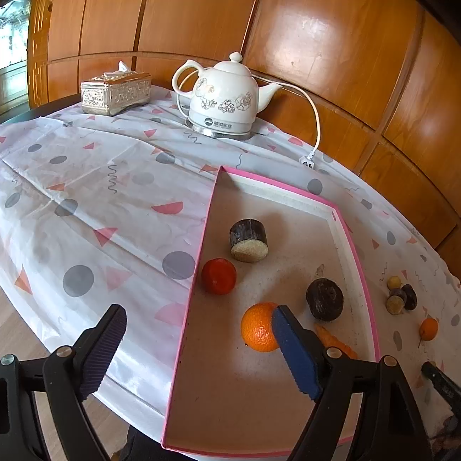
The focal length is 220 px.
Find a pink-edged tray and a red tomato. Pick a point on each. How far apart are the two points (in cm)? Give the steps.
Pink-edged tray: at (236, 402), depth ≈ 12.7 cm
Red tomato: at (218, 272), depth ≈ 17.1 cm
Gap across the image ≈ 9.3 cm
Depth gap = 17.1 − 12.7 = 4.4 cm
Distance = √(gap across the image² + depth gap²) = √(9.3² + 4.4²) = 10.3 cm
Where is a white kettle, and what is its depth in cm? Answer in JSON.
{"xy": [226, 96], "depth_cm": 34.3}
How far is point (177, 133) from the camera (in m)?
0.373
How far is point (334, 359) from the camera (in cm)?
6.4
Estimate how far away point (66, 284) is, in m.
0.164
